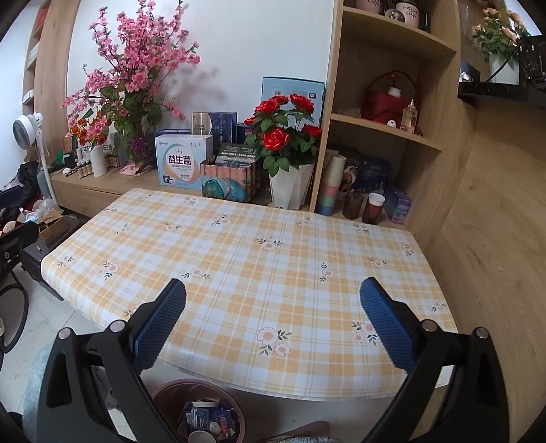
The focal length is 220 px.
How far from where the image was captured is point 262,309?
0.421 meters

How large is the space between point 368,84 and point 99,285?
118.7cm

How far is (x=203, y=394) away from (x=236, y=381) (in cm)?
35.8

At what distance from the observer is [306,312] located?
16.60 inches

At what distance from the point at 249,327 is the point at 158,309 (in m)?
0.345

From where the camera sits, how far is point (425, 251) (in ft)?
2.435

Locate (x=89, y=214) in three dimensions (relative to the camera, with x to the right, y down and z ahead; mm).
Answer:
(-1189, -41, 1044)

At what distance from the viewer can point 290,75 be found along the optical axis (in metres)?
0.845

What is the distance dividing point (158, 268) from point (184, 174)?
539mm

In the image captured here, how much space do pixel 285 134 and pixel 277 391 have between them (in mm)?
647

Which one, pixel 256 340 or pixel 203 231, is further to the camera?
pixel 203 231

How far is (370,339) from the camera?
1.197 feet

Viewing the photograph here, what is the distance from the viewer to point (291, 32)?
2.382 ft

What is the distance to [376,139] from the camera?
88.2cm

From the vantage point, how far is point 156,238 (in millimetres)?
575

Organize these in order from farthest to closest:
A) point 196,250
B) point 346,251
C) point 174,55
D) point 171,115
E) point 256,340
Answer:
1. point 171,115
2. point 174,55
3. point 346,251
4. point 196,250
5. point 256,340

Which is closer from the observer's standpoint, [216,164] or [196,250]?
[196,250]

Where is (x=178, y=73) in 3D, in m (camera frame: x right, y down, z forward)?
(-0.518, -0.811, 0.909)

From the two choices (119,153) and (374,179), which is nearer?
(374,179)

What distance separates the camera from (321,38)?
2.352 ft

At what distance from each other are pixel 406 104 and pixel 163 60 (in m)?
1.026

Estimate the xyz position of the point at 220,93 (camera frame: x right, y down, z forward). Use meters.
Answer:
(-0.266, -0.647, 0.945)

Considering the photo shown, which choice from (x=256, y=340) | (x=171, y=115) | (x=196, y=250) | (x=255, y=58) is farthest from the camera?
(x=171, y=115)
